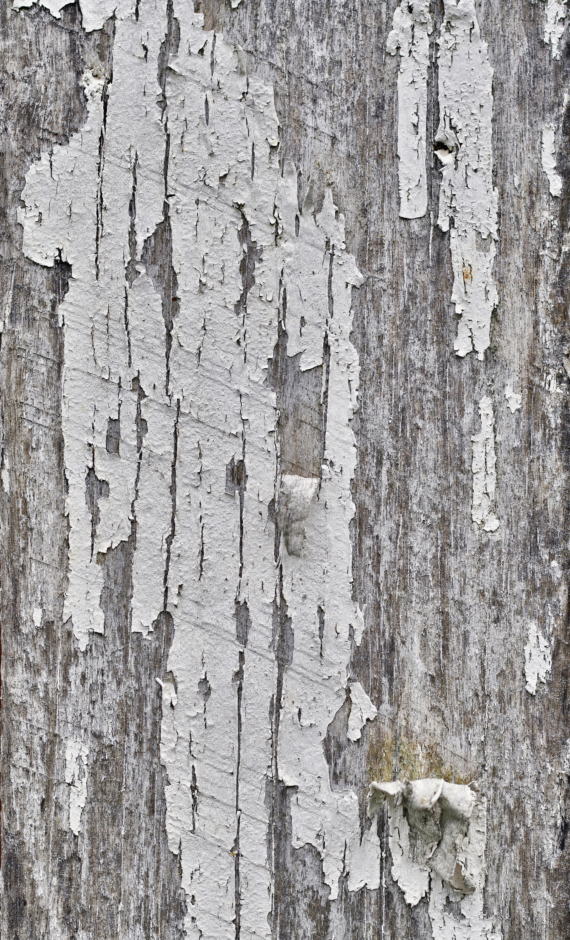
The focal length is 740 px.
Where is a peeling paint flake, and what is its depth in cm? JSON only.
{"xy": [484, 469], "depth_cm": 15.3}
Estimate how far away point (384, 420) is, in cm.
15.3
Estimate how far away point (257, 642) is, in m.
0.150
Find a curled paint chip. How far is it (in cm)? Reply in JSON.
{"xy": [428, 831], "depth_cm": 14.8}
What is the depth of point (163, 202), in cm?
15.0
